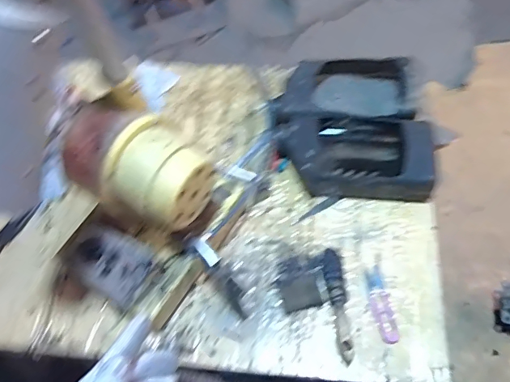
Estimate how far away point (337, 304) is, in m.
0.567
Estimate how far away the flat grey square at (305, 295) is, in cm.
60.1
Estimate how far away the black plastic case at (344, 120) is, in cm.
68.6
